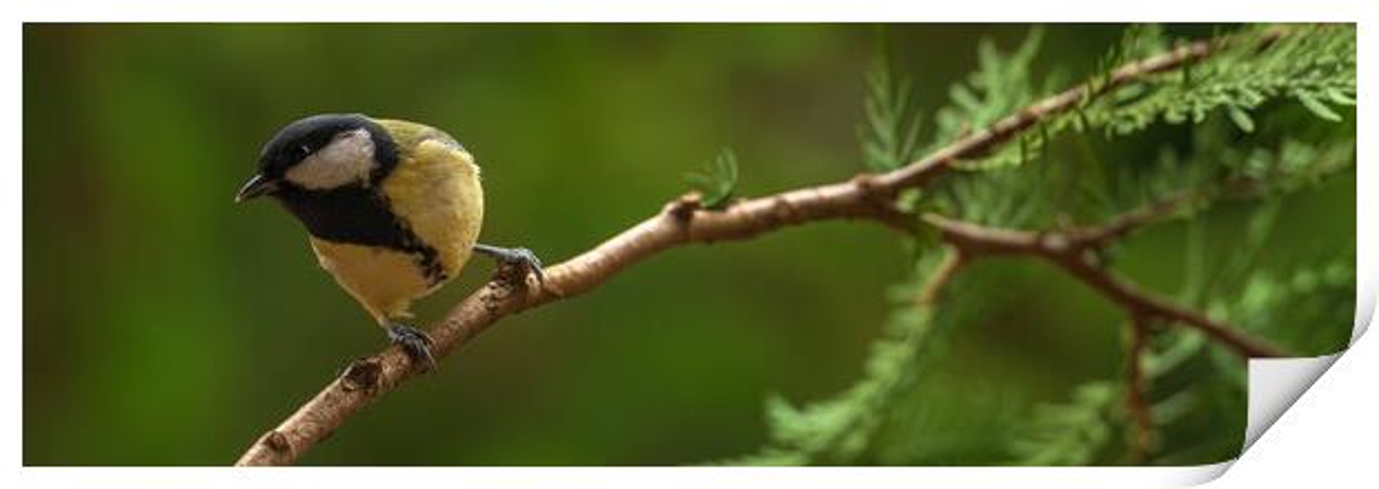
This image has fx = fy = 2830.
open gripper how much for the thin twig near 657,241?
7 millimeters
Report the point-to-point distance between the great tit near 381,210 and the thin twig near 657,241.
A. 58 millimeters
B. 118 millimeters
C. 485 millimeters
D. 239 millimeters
A. 58 millimeters
